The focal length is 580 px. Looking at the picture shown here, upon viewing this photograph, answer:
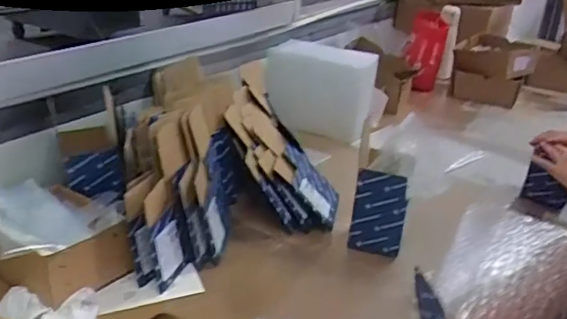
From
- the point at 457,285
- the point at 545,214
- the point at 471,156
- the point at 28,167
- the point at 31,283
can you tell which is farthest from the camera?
the point at 471,156

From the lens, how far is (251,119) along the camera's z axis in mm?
1162

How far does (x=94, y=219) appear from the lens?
0.897m

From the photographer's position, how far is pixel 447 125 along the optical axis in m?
1.905

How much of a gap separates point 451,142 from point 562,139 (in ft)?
2.054

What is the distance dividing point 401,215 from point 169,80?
1.577ft

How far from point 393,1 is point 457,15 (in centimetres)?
27.3

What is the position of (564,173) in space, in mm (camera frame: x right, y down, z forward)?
(578, 29, 1191)

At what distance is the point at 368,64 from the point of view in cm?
153.0

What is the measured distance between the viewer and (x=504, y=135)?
173.5 centimetres

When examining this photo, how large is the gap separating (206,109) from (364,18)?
1.140 metres

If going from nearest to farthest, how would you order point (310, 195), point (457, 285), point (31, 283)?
point (457, 285) < point (31, 283) < point (310, 195)

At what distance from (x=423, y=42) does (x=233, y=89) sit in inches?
41.42

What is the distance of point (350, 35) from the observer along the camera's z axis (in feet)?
6.504

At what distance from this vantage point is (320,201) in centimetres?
109.9

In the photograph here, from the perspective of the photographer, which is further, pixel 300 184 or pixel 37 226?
pixel 300 184

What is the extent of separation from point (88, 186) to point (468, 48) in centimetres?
155.4

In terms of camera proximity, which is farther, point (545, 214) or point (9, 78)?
point (545, 214)

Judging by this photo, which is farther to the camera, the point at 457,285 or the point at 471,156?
the point at 471,156

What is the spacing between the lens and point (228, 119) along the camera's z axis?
112.0 cm

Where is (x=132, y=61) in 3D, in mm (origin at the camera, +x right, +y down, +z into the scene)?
(-289, -188, 1105)

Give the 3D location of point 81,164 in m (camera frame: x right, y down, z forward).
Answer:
(-0.335, 0.008, 0.958)

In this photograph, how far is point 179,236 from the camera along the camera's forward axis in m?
0.915
